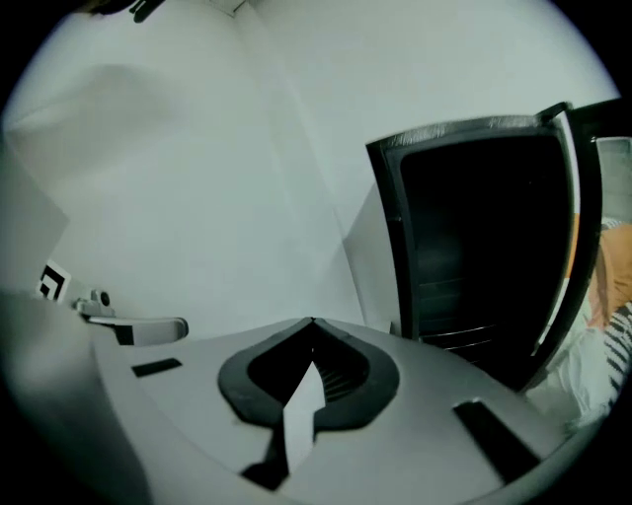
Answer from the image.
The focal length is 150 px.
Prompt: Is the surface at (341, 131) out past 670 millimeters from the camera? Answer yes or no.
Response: No

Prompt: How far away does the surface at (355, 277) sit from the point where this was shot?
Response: About 650 millimeters

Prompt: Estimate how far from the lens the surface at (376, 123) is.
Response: About 407 millimeters

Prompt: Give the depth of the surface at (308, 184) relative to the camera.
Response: About 531 millimeters

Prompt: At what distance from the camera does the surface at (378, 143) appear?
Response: About 170 millimeters

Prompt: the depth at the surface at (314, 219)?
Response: About 566 millimeters

